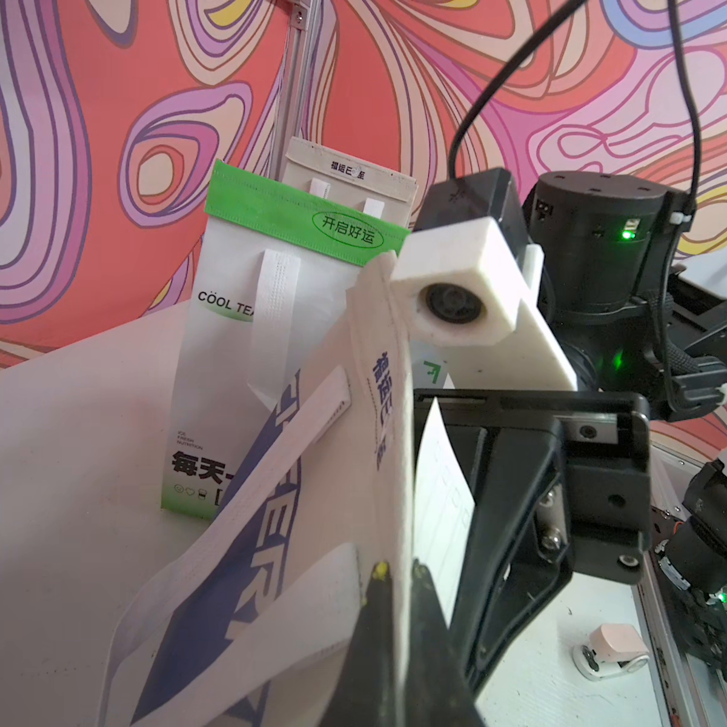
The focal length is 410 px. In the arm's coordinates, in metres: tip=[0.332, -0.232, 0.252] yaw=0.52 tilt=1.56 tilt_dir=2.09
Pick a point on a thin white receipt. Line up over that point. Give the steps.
Thin white receipt: at (440, 497)
Spot straight below the gripper: (394, 587)
Gap right in the image: about 0.012 m
Gap up in the image: about 0.025 m
Image right, in the arm's axes = (cos(yaw), sin(yaw)) = (cos(0.52), sin(0.52)) = (0.868, 0.497)
Image up, in the arm's axes = (-sin(yaw), cos(yaw)) = (-0.497, 0.868)
Move = gap right * image right + gap up * image up = 0.012 * (0.868, 0.497) + 0.025 * (-0.497, 0.868) = (-0.002, 0.028) m
Goal = tip + move = (0.332, -0.232) + (-0.002, 0.028) = (0.330, -0.204) m
Length of the move = sqrt((-0.002)^2 + 0.028^2) = 0.028 m
Lined up before moving (within 0.02 m)? 0.028 >= 0.02, so no
